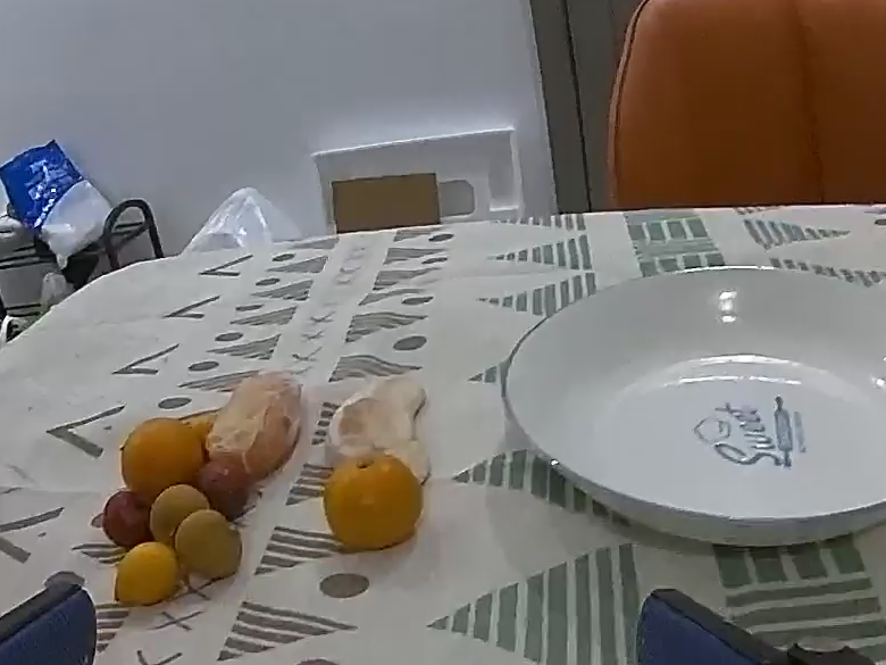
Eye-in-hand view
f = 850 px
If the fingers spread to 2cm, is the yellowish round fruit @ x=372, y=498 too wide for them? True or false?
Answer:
True
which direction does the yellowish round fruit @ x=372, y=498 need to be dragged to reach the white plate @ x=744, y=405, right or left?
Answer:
right
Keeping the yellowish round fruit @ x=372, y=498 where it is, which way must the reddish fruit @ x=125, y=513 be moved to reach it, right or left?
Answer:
right
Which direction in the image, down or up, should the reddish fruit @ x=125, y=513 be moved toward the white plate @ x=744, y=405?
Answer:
up
